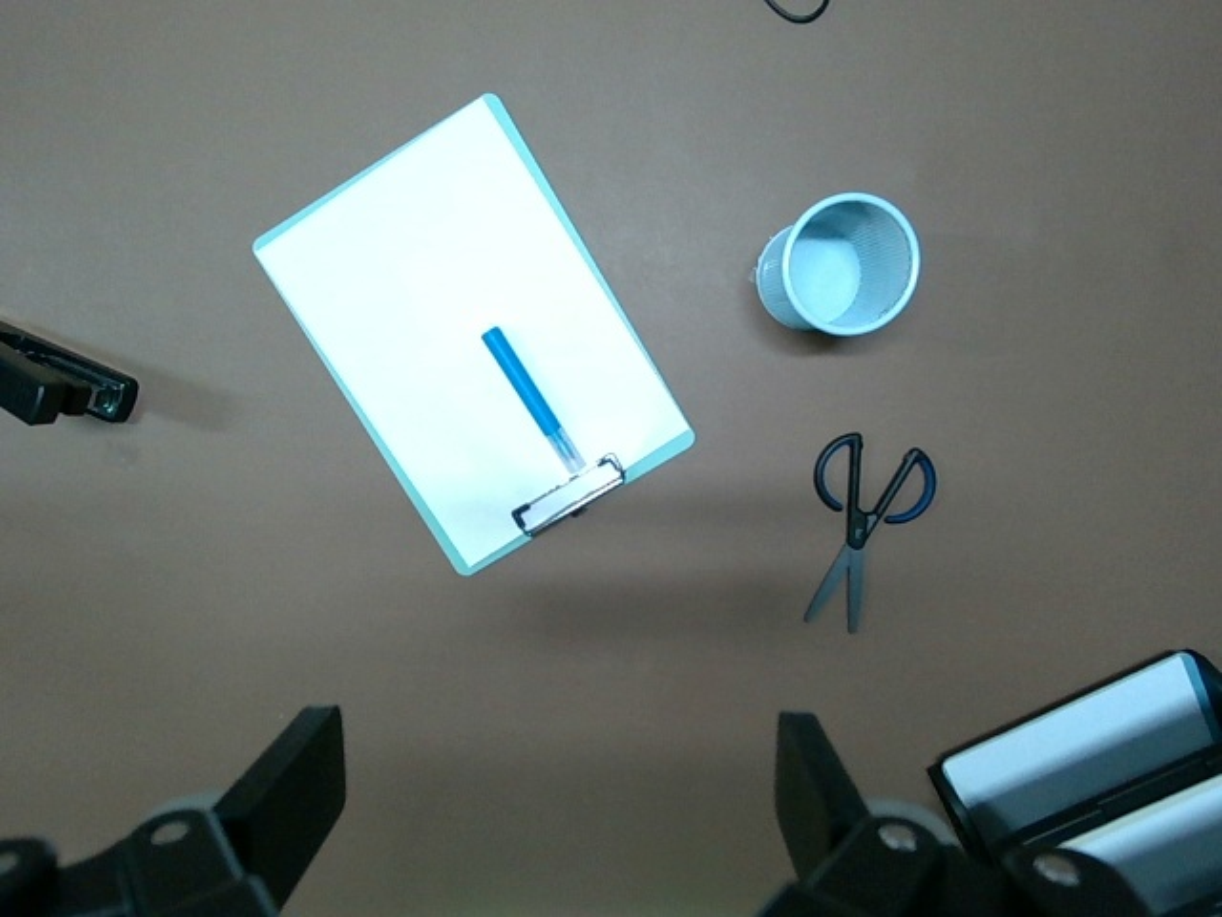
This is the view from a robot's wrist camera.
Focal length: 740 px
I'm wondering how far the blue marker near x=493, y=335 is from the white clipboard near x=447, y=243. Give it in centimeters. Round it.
8
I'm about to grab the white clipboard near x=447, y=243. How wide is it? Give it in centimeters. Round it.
22
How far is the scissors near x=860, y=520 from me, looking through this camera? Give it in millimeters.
593
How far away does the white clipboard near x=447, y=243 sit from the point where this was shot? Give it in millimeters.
567
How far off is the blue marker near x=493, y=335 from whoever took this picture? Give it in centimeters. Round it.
56
